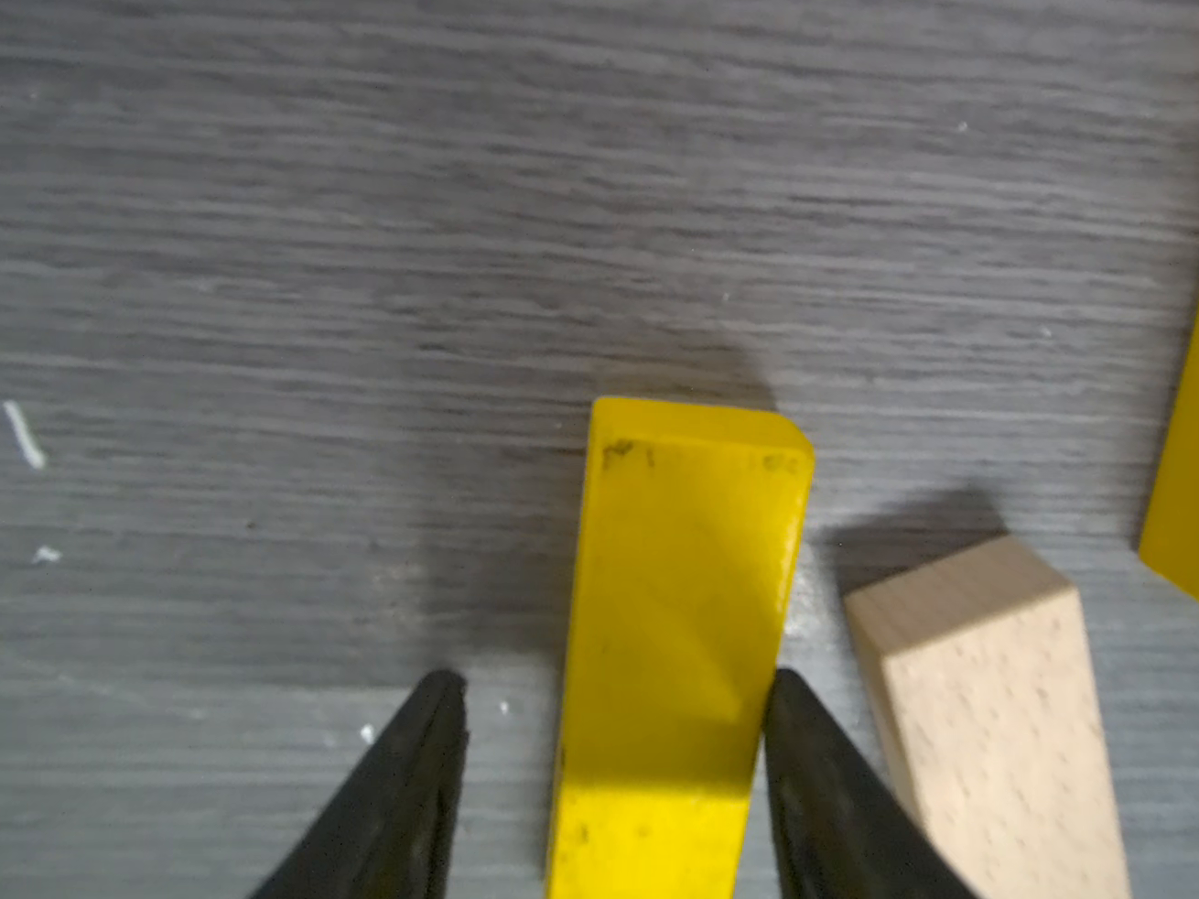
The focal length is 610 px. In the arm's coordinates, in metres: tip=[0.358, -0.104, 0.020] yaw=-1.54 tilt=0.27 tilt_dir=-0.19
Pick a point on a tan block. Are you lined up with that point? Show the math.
Tan block: pixel (988, 737)
Where the gripper would land: (599, 709)
Offset right in the picture ≈ 0.053 m
Offset up in the picture ≈ 0.004 m
Picture right, in the arm's axes = (cos(yaw), sin(yaw)) = (cos(-1.54), sin(-1.54)) = (0.031, -1.000)
Picture up, in the arm's axes = (-sin(yaw), cos(yaw)) = (1.000, 0.031)
Move = offset right × picture right + offset up × picture up = 0.053 × (0.031, -1.000) + 0.004 × (1.000, 0.031) = (0.006, -0.053) m
Goal = tip + move = (0.358, -0.104) + (0.006, -0.053) = (0.364, -0.157) m
Distance to move = √(0.006² + (-0.053)²) = 0.053 m
Lined up (within 0.02 m)? 0.053 ≥ 0.02, so no
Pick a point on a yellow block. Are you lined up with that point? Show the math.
Yellow block: pixel (674, 644)
Where the gripper would land: (599, 709)
Offset right in the picture ≈ 0.009 m
Offset up in the picture ≈ 0.021 m
Picture right, in the arm's axes = (cos(yaw), sin(yaw)) = (cos(-1.54), sin(-1.54)) = (0.031, -1.000)
Picture up, in the arm's axes = (-sin(yaw), cos(yaw)) = (1.000, 0.031)
Move = offset right × picture right + offset up × picture up = 0.009 × (0.031, -1.000) + 0.021 × (1.000, 0.031) = (0.021, -0.008) m
Goal = tip + move = (0.358, -0.104) + (0.021, -0.008) = (0.379, -0.112) m
Distance to move = √(0.021² + (-0.008)²) = 0.022 m
Lined up (within 0.02 m)? 0.022 ≥ 0.02, so no
